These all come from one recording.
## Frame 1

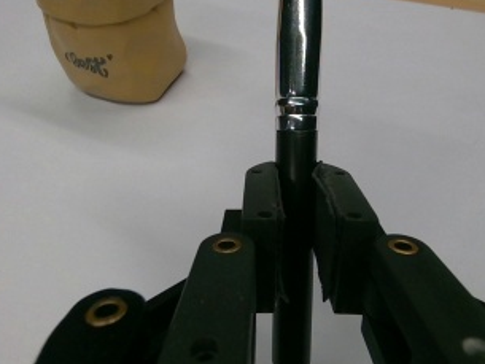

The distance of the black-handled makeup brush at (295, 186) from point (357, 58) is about 214 millimetres.
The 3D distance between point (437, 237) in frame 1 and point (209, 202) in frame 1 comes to 115 millimetres.
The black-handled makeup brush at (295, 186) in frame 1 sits 84 millimetres from the camera.
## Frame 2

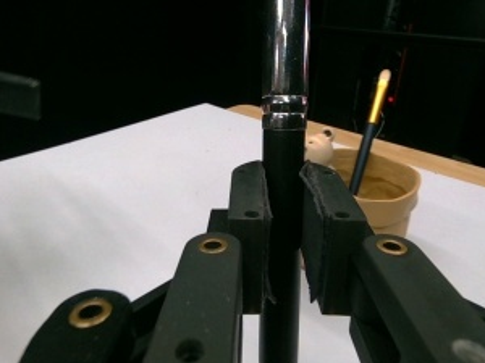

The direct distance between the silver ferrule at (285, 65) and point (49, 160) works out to 433 millimetres.
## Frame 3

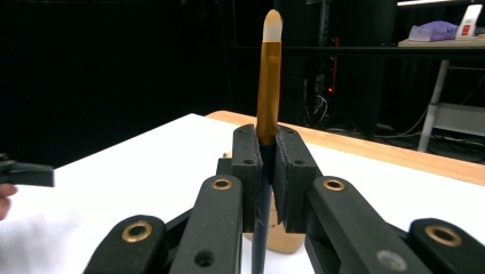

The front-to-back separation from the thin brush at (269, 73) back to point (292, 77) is 1454 millimetres.
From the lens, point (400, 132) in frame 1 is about 206 millimetres away.
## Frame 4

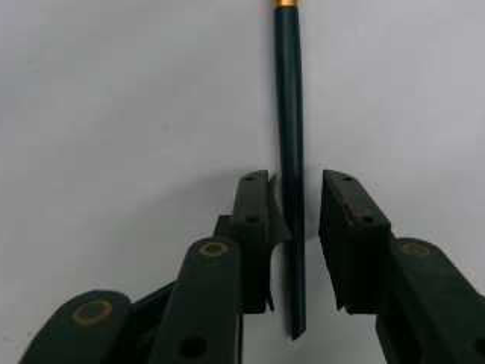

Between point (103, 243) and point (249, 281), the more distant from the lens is point (103, 243).
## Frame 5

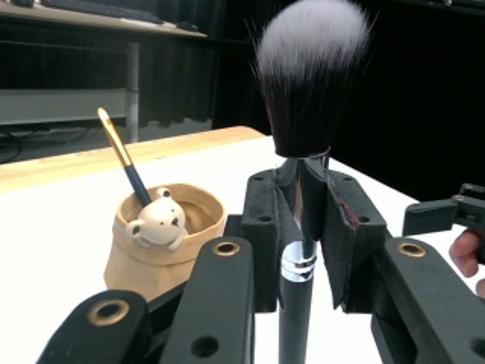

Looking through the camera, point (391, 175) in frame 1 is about 185 millimetres away.
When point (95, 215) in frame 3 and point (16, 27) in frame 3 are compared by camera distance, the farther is point (16, 27) in frame 3.
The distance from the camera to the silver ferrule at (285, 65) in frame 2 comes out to 83 millimetres.
